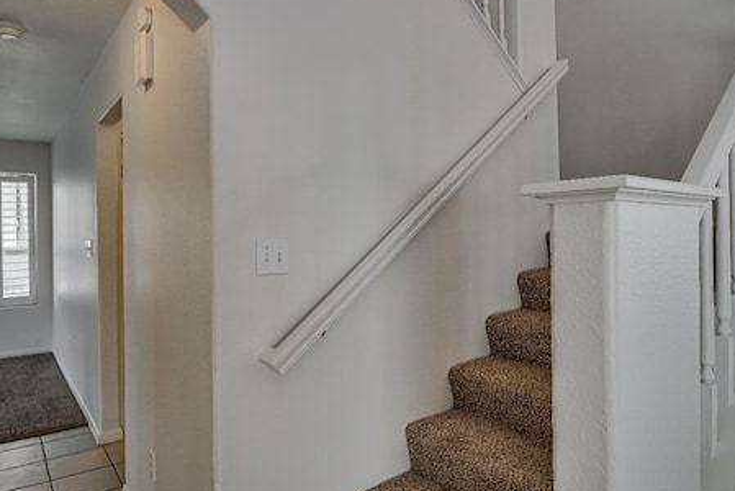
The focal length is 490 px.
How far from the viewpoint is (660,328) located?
3.29 ft

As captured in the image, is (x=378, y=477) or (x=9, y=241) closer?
(x=378, y=477)

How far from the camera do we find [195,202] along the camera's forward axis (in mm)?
1569

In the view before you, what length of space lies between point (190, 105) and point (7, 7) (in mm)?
1580

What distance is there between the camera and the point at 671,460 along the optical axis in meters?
1.05

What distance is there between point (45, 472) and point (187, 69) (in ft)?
8.76

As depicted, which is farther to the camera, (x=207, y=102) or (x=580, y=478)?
(x=207, y=102)

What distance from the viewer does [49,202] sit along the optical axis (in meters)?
5.77

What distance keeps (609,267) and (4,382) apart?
547 centimetres

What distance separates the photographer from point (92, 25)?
2.56 meters

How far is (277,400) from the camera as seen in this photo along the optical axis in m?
1.55

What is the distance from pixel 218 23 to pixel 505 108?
4.46 feet

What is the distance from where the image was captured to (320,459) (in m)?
1.64

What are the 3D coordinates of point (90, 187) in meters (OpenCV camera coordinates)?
(-1.87, -0.40, 3.31)

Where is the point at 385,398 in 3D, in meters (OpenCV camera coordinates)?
(0.06, 0.55, 1.80)

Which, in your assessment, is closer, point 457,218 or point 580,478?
point 580,478

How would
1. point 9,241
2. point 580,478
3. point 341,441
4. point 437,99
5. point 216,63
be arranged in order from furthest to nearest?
point 9,241 > point 437,99 > point 341,441 > point 216,63 > point 580,478

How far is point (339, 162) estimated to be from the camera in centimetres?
167

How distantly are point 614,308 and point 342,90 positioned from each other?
115 cm

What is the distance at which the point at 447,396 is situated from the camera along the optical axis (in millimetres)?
1993

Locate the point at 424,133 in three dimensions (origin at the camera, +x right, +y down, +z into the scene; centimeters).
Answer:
(23, -45, 194)

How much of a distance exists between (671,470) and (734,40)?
2.63 meters

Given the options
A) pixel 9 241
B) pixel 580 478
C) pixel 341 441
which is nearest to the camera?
pixel 580 478
